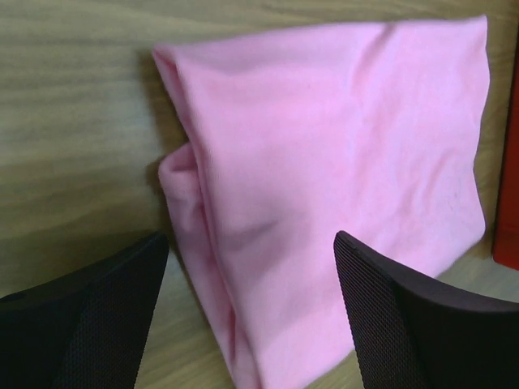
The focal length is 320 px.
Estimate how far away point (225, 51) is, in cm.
14.1
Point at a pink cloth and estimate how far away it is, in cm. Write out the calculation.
Location: (325, 130)
Endpoints: (319, 26), (335, 364)
Size in pixels = √((335 − 319)² + (364 − 26)²) = 338 px
True size ≈ 20.0 cm
Distance from the camera = focal length × true size ÷ size in pixels = 320 × 20.0 ÷ 338 = 18.9 cm
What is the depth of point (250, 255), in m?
0.15
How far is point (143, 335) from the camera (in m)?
0.12
